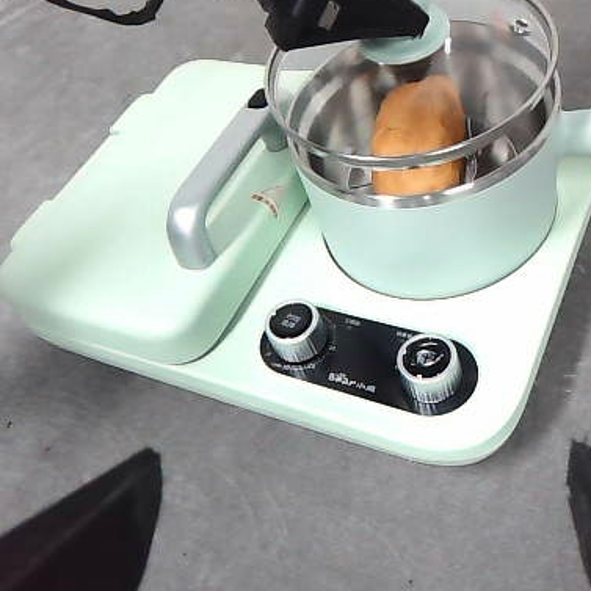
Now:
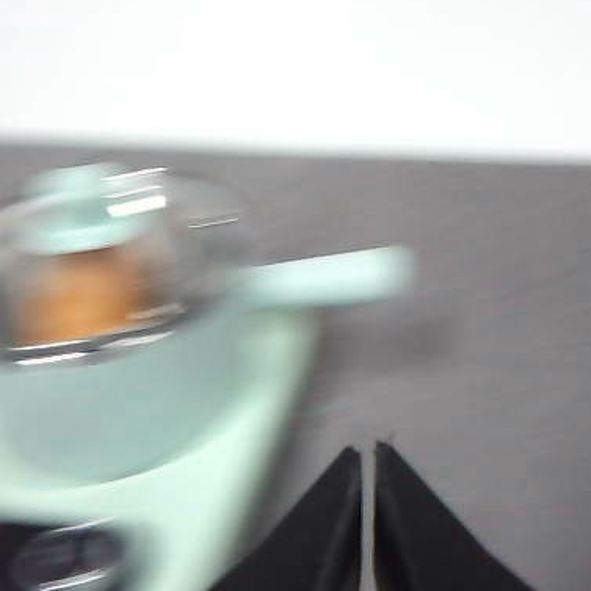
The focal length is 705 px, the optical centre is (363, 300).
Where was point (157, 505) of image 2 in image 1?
[474, 324]
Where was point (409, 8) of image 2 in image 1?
out of view
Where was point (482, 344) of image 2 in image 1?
out of view
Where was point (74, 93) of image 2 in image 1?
out of view
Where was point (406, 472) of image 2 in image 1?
on the gripper
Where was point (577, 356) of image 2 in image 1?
out of view
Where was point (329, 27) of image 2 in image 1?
out of view
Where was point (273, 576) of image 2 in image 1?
on the gripper
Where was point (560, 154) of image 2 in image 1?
out of view
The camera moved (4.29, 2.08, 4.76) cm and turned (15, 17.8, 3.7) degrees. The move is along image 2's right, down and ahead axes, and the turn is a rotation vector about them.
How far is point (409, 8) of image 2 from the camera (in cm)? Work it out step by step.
Match in image 1: out of view, so can't triangulate
Estimated depth: about 67.6 cm
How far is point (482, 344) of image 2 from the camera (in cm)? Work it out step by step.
Match in image 1: out of view, so can't triangulate
Estimated depth: about 52.0 cm
